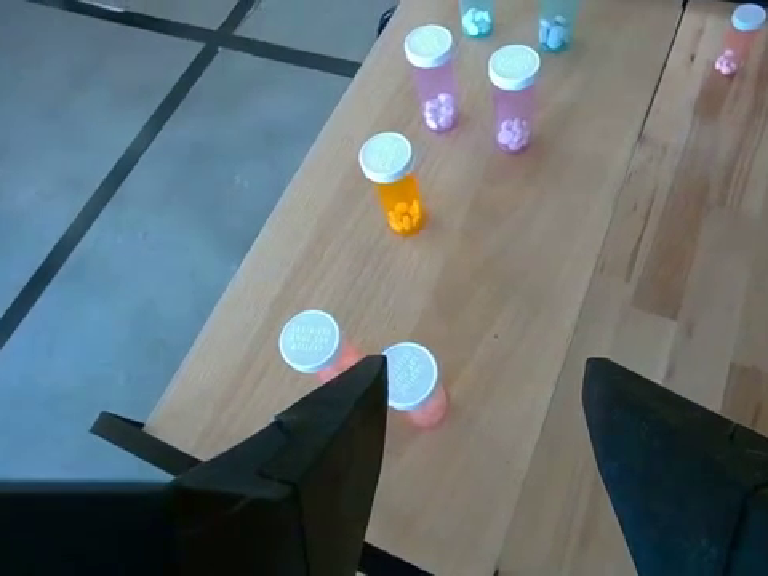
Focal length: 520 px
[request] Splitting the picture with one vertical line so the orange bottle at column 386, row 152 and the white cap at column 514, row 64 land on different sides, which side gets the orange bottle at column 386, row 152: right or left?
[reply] left
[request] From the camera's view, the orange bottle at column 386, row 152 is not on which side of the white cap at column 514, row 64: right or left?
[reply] right
